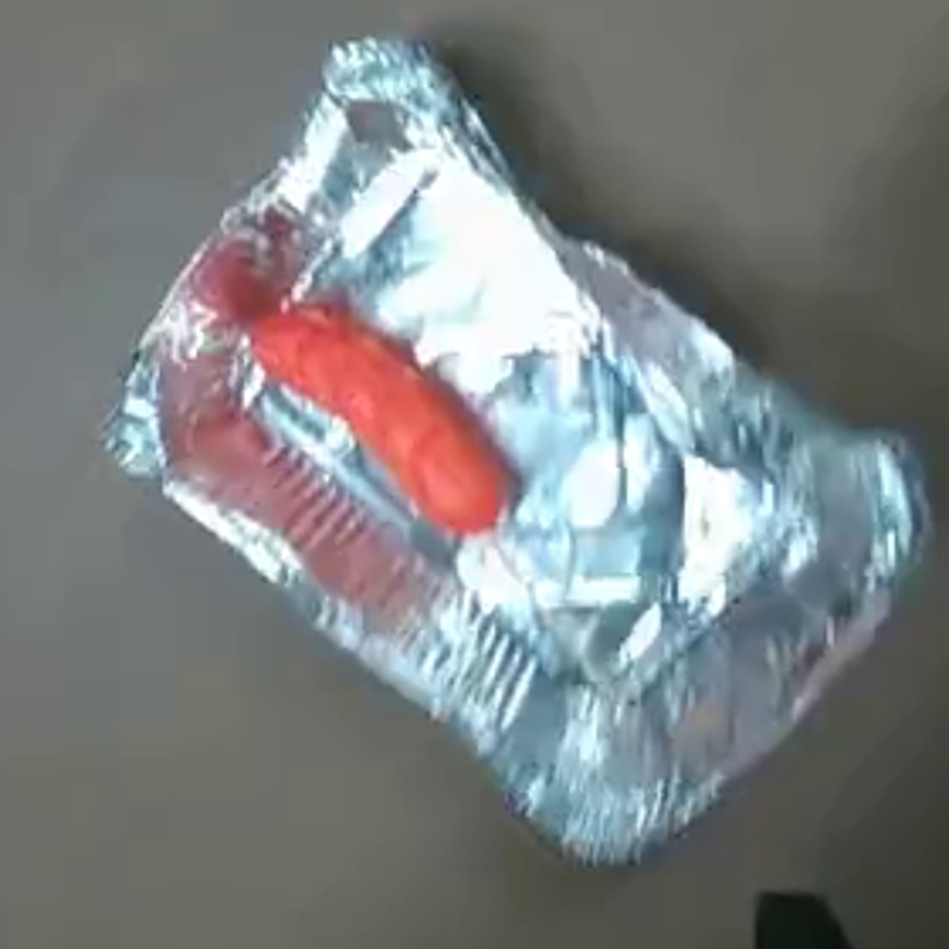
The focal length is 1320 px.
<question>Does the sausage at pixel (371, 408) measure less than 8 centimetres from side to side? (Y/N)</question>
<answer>Y.</answer>
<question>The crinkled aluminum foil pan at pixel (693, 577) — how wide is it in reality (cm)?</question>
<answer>Approx. 15 centimetres.</answer>
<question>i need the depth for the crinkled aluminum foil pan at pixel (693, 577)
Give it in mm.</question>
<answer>Approx. 422 millimetres.</answer>
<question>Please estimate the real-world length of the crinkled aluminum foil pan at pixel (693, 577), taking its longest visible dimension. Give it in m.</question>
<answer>Approx. 0.23 metres.</answer>
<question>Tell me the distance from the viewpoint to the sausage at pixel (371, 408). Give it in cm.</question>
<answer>Approx. 43 centimetres.</answer>
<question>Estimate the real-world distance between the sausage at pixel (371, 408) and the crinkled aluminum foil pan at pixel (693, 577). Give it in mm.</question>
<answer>Approx. 117 millimetres.</answer>
